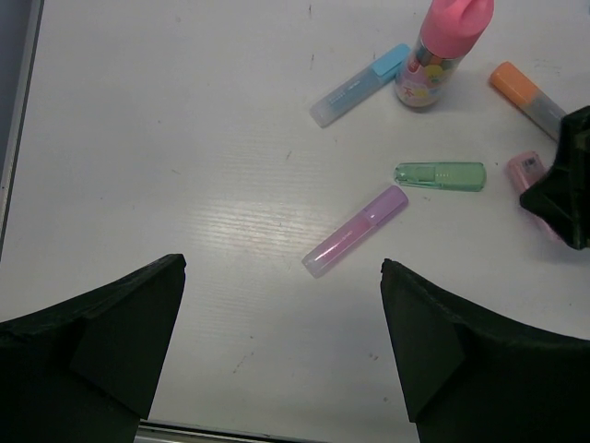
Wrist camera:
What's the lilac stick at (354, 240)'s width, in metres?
Approximately 0.023 m
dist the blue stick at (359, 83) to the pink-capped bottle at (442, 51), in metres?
Approximately 0.102 m
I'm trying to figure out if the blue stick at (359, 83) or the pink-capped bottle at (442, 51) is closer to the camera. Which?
The pink-capped bottle
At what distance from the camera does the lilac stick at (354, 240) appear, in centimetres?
Approximately 34.4 cm
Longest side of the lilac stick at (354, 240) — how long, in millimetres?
Approximately 117 mm
